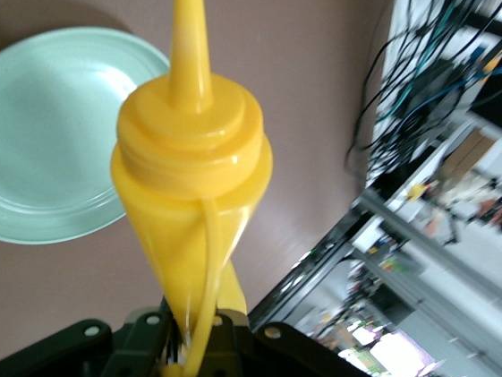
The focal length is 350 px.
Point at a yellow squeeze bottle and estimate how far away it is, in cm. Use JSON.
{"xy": [192, 153], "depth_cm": 9.6}
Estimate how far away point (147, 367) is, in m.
0.088
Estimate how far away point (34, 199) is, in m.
0.297
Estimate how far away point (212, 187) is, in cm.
10.0
